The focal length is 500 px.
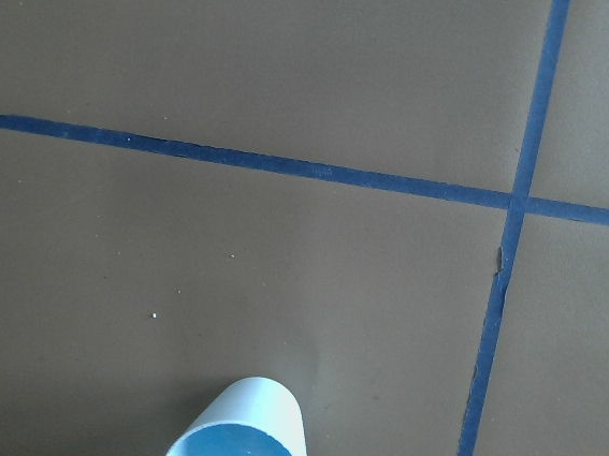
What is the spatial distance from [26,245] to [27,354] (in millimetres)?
75

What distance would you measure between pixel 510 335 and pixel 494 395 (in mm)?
41

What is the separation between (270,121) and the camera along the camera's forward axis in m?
0.310

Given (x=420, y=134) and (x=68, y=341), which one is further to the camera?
(x=68, y=341)

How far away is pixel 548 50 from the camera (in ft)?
0.970

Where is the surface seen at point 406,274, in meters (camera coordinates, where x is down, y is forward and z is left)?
(0.029, 0.315, -0.065)

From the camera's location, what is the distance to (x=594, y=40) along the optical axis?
294 millimetres

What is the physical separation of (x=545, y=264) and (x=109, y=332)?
0.284m

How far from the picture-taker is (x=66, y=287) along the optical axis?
0.329m

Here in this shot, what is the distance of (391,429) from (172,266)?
0.588ft

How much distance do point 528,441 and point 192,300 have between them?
0.777ft

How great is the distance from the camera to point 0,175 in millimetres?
323

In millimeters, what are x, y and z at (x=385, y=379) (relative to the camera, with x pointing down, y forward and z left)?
(99, 322, -52)

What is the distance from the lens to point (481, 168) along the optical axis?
305mm

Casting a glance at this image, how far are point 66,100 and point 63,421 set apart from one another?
0.215 m

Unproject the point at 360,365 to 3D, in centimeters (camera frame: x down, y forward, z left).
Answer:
(8.9, 32.2, -3.6)

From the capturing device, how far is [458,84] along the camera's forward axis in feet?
0.987

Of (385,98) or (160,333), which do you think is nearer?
(385,98)

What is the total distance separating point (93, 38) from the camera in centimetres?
31.1

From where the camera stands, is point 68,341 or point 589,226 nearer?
point 589,226

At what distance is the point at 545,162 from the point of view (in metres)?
0.303
